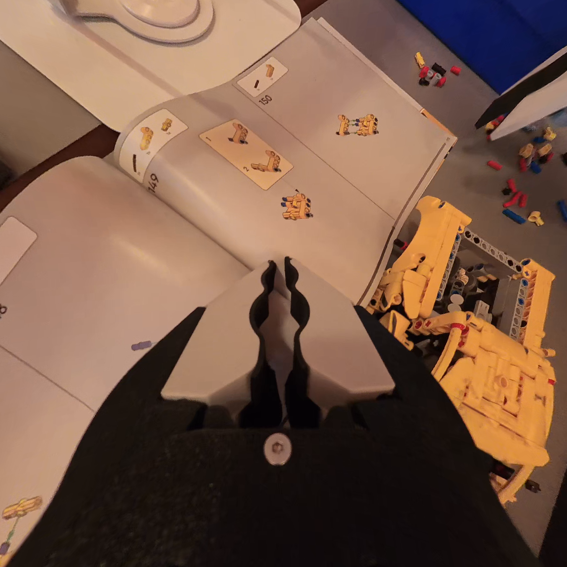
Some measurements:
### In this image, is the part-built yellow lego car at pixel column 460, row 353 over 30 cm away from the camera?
Nope.

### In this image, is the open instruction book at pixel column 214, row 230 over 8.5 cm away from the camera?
Yep.

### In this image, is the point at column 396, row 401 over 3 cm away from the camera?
Yep.

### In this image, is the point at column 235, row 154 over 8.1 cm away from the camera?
Yep.

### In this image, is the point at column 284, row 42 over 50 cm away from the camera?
Nope.

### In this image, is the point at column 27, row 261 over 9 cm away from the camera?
Yep.

